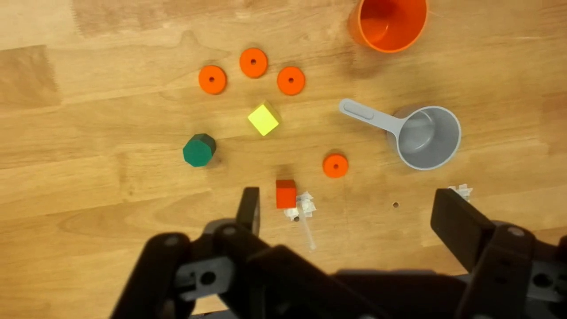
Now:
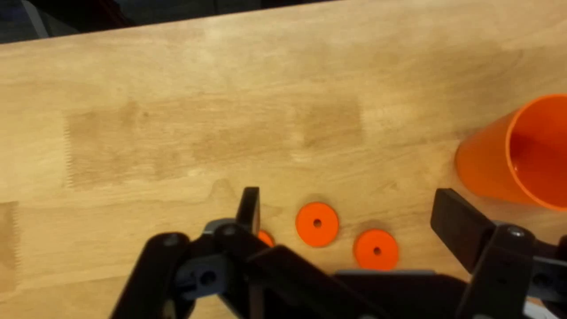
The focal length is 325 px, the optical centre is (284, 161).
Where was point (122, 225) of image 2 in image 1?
[123, 62]
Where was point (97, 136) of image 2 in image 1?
out of view
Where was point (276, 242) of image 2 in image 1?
[227, 75]
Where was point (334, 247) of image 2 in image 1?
[265, 78]
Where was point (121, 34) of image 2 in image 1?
out of view
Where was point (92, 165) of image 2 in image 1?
[93, 18]
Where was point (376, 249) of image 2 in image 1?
[290, 79]
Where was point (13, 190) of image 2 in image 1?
[39, 36]
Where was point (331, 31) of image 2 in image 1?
out of view
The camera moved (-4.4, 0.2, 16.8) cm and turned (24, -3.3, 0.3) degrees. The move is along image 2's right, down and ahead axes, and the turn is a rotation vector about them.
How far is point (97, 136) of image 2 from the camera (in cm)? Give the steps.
In image 1: out of view, so can't triangulate
Depth ≈ 29.7 cm
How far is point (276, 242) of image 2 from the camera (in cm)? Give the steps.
In image 1: (227, 75)
Lens distortion: small
With the camera's turn undone = (227, 75) rotated by (-24, 3.3, -0.3) degrees = (247, 214)
Parallax in x = 247 - 276 = -29 px
Pixels from centre = 247 - 284 = -37 px
Depth = (focal length × move right - pixels from centre × move ahead) / parallax = (325 × (-4.4) - (-37) × 16.8) / (-29) = (-1430 - (-621.6)) / (-29) = -808.4 / (-29) = 27.9 cm
